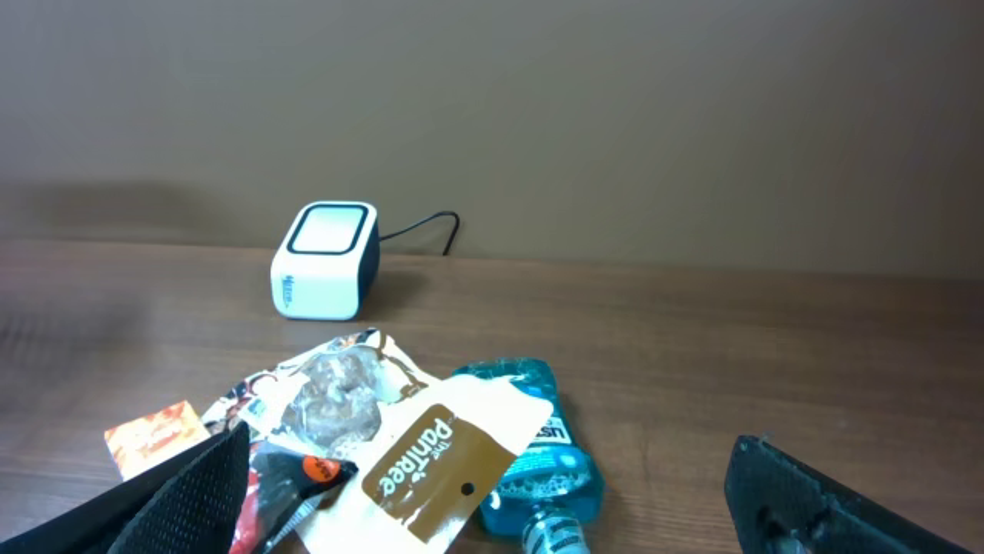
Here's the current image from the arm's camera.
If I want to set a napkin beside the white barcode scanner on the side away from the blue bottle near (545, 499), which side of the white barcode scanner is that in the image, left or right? left
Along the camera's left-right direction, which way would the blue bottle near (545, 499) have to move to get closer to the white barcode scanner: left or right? left
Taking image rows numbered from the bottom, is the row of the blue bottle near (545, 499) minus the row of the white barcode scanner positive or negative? negative
